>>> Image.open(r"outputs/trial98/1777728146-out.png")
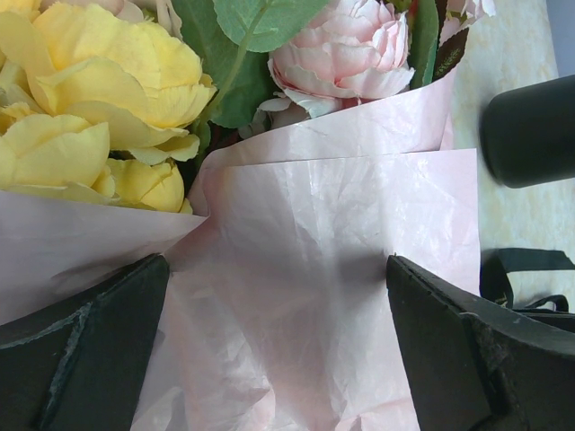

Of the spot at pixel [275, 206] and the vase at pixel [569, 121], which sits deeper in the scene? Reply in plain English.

Of the two, the spot at pixel [275, 206] and the vase at pixel [569, 121], the farther is the vase at pixel [569, 121].

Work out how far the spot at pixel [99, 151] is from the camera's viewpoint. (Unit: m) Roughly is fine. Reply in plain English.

The photo places the spot at pixel [99, 151] at a depth of 0.10 m.

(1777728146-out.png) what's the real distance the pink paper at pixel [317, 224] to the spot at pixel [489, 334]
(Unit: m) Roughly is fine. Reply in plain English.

The direct distance between the pink paper at pixel [317, 224] and the spot at pixel [489, 334] works out to 0.07 m.

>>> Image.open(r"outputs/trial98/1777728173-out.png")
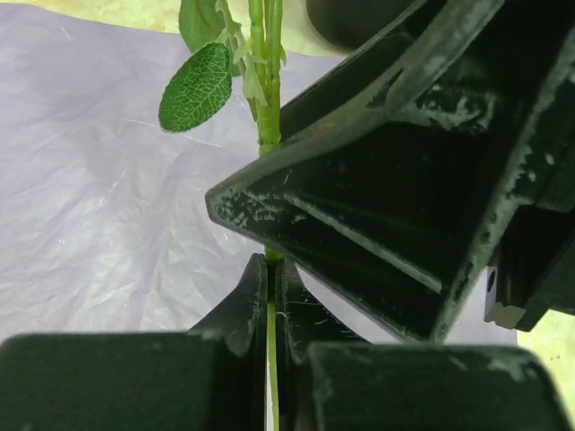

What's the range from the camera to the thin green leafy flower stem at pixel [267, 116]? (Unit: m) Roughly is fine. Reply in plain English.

The distance between the lens and the thin green leafy flower stem at pixel [267, 116] is 0.11 m.

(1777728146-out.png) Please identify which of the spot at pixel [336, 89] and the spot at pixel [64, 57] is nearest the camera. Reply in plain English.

The nearer to the camera, of the spot at pixel [336, 89] and the spot at pixel [64, 57], is the spot at pixel [64, 57].

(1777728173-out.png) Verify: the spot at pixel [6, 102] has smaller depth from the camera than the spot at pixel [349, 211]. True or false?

False

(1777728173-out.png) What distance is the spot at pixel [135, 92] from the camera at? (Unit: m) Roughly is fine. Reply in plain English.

The estimated depth of the spot at pixel [135, 92] from the camera is 0.32 m.

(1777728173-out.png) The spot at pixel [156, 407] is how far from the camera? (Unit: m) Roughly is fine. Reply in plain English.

By my estimate, the spot at pixel [156, 407] is 0.03 m from the camera.

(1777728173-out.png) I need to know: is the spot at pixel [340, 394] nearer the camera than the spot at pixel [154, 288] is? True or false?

True

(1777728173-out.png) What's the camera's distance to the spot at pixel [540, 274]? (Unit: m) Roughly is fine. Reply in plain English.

The estimated depth of the spot at pixel [540, 274] from the camera is 0.09 m.

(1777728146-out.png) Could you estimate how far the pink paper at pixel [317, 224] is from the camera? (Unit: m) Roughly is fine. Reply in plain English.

The z-distance from the camera to the pink paper at pixel [317, 224] is 0.14 m.

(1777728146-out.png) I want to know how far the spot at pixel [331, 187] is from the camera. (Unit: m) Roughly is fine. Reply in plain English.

The spot at pixel [331, 187] appears at a camera distance of 0.14 m.

